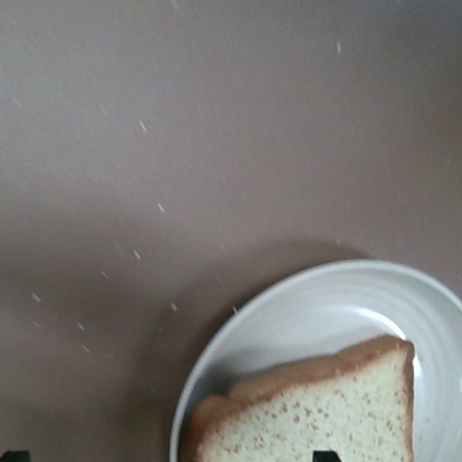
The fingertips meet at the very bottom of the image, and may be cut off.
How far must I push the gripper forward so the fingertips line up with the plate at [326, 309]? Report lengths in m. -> 0.106
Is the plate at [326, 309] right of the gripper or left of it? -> right
